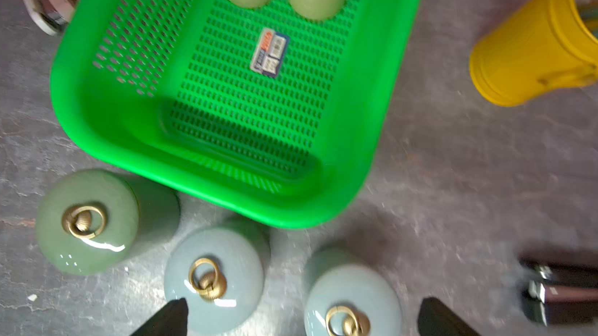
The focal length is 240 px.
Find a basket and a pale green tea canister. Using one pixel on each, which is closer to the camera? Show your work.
Basket: at (162, 100), depth ≈ 29.1 cm
Pale green tea canister: at (106, 215), depth ≈ 19.5 cm
Compare the depths: 19.5 < 29.1
Answer: pale green tea canister
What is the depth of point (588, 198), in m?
0.308
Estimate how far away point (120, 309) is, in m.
0.273
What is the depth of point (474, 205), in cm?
30.1
